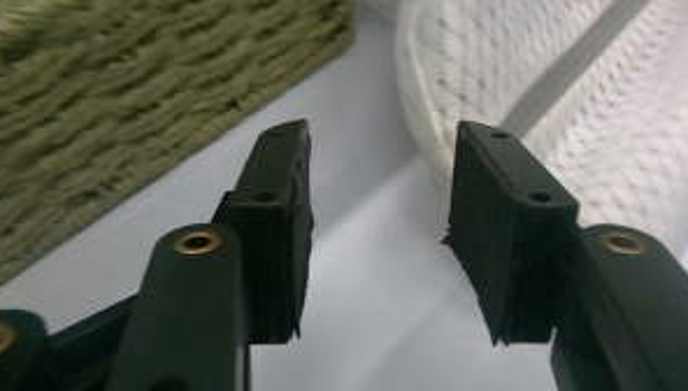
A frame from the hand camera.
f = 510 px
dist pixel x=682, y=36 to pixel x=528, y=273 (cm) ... 18
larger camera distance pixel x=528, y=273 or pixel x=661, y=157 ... pixel x=661, y=157
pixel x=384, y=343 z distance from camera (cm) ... 15
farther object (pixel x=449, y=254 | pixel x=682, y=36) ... pixel x=682, y=36
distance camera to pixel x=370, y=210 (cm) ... 17
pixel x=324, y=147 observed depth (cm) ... 18
